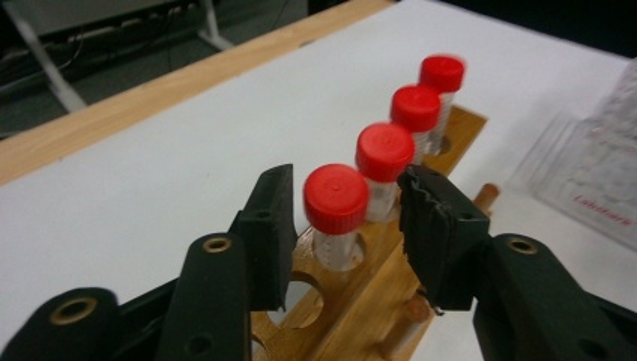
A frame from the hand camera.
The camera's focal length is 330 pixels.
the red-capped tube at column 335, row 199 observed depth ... 9.9 cm
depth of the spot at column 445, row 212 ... 7.5 cm
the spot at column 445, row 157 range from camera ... 18.0 cm
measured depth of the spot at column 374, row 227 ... 14.7 cm
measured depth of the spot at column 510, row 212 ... 26.4 cm
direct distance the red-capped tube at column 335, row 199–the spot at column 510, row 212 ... 22.4 cm
